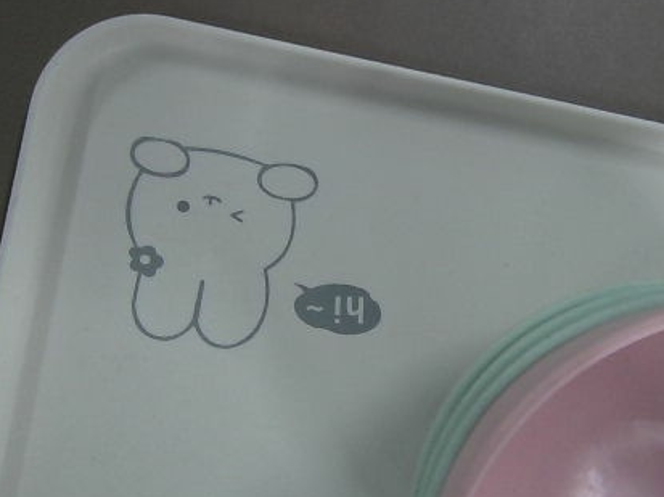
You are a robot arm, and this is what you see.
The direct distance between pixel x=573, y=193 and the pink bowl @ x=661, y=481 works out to 94 mm.
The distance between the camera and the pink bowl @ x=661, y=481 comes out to 211 mm.
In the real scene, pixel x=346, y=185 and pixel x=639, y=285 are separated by 104 mm, point to point.
